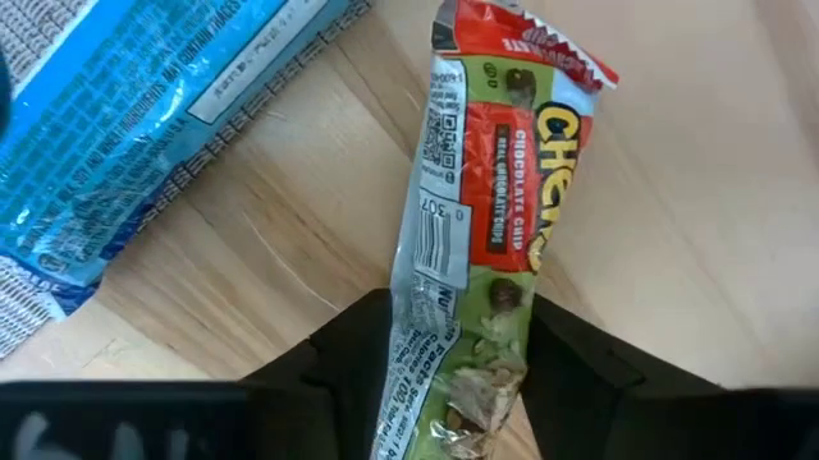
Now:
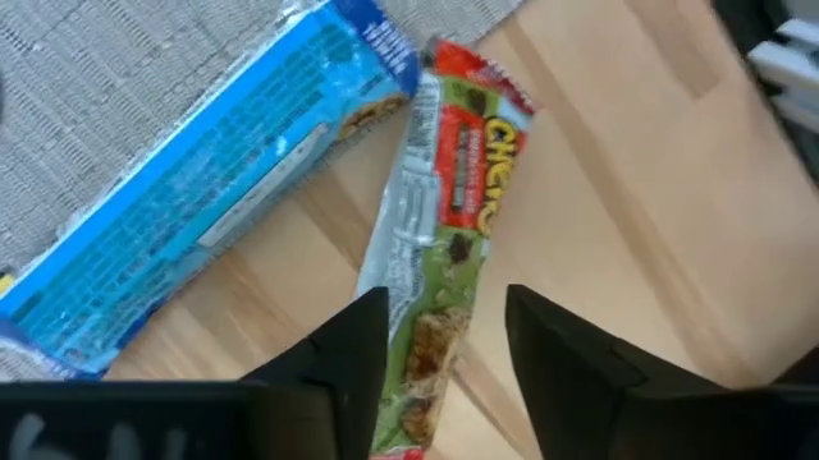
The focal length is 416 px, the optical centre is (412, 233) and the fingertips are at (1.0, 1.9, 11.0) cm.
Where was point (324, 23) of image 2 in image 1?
out of view
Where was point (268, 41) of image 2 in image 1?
out of view
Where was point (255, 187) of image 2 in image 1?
[262, 30]
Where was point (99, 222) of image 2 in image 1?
[53, 80]
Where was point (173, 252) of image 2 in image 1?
[158, 126]
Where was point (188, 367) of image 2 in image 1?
[205, 283]
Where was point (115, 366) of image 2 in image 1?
[110, 276]
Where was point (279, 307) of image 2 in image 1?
[311, 212]
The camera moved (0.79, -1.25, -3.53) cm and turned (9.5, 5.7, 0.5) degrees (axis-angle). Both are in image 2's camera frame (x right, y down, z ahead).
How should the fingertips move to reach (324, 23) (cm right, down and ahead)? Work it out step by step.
In image 1: out of view, so can't triangulate
Estimated depth ≈ 11.1 cm
Right of the camera = (x - centre x) * depth / focal length = (324 - 412) * 11.1 / 416 = -2.3 cm
Down from the camera = (y - centre y) * depth / focal length = (23 - 233) * 11.1 / 416 = -5.6 cm
Offset = (right, down, depth) - fingertips = (-2.3, -5.6, 11.1) - (1.0, 1.9, 11.0) = (-3.3, -7.5, 0.1) cm
Between the fingers? no
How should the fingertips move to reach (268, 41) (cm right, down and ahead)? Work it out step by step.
In image 1: out of view, so can't triangulate
Estimated depth ≈ 11.1 cm
Right of the camera = (x - centre x) * depth / focal length = (268 - 412) * 11.1 / 416 = -3.8 cm
Down from the camera = (y - centre y) * depth / focal length = (41 - 233) * 11.1 / 416 = -5.1 cm
Offset = (right, down, depth) - fingertips = (-3.8, -5.1, 11.1) - (1.0, 1.9, 11.0) = (-4.8, -7.0, 0.1) cm
Between the fingers? no
